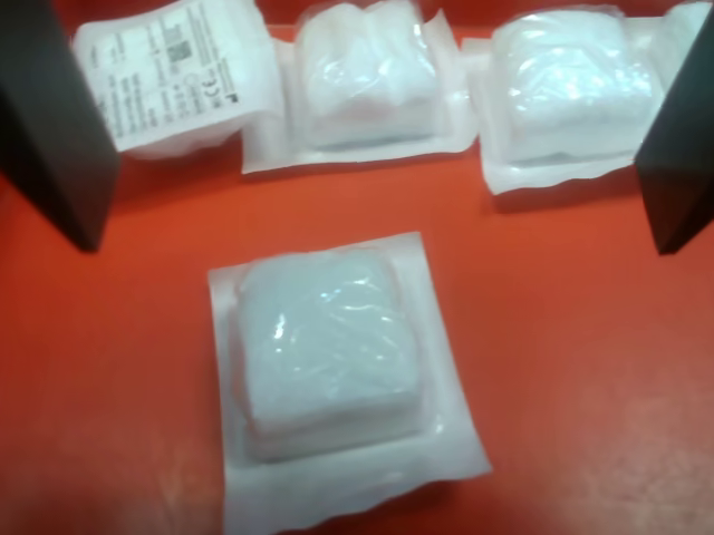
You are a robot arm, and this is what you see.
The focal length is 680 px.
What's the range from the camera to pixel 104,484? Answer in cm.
It's 19.2 cm away.

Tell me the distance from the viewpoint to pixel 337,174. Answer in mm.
I'd estimate 247 mm.

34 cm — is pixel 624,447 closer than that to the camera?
yep

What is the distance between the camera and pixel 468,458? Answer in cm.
That's 17.9 cm.

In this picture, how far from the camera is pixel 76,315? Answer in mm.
It's about 221 mm away.

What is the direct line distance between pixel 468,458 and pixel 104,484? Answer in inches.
Somewhere around 4.0 in.

